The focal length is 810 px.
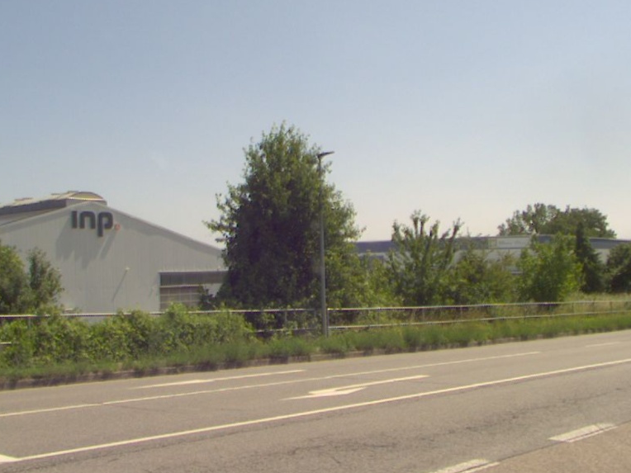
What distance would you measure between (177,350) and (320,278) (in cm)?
843

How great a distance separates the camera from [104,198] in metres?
59.3

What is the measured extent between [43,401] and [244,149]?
1601 cm

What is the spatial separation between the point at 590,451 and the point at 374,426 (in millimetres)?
2504

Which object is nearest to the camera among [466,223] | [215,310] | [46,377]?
[46,377]

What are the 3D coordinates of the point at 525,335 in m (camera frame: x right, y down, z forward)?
(7.91, 3.65, 31.35)

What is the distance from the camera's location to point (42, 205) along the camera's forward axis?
59.3m

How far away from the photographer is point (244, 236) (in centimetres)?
2685

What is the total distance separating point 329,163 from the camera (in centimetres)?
2760

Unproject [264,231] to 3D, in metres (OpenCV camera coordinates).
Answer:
(-1.70, -0.15, 26.56)

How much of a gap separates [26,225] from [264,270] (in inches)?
1282

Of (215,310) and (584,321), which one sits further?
(584,321)

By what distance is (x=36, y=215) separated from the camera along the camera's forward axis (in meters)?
54.9

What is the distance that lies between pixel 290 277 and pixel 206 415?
16899 mm

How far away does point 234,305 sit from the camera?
2458 cm

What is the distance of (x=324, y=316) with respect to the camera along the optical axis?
26590 mm

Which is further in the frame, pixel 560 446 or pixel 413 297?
pixel 413 297

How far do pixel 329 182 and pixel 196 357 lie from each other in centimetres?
1025

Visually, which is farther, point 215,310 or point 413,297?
point 413,297

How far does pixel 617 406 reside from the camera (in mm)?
11495

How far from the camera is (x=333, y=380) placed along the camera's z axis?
15.4 meters

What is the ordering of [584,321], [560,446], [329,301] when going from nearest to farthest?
[560,446] < [329,301] < [584,321]

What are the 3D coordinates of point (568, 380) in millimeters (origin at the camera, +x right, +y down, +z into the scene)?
(4662, 2570, 15340)
